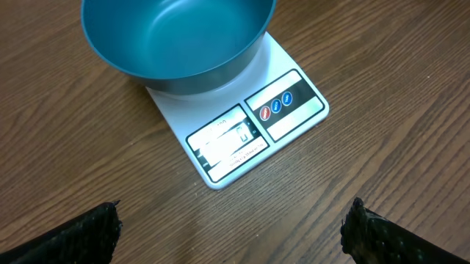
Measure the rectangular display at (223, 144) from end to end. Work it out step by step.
Actual size ≈ 6.7 cm
Endpoints: (199, 161), (253, 124)
Size in pixels = √((253 - 199)² + (161 - 124)²) = 65 px
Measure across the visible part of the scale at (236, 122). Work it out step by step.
Actual size ≈ 15.2 cm
Endpoints: (179, 142), (298, 65)
Size in pixels = √((298 - 179)² + (142 - 65)²) = 142 px
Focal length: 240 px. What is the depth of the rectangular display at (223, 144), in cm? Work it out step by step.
Depth = focal length × actual size / size in pixels = 240 × 6.7 / 65 = 24.7 cm
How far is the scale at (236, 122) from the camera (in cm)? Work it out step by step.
Depth = focal length × actual size / size in pixels = 240 × 15.2 / 142 = 25.7 cm
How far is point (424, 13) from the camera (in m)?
0.299
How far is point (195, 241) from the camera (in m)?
0.231
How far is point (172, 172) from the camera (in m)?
0.255
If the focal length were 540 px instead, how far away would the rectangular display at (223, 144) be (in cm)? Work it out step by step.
Depth = focal length × actual size / size in pixels = 540 × 6.7 / 65 = 55.7 cm
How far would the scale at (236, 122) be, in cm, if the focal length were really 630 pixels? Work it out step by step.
Depth = focal length × actual size / size in pixels = 630 × 15.2 / 142 = 67.4 cm
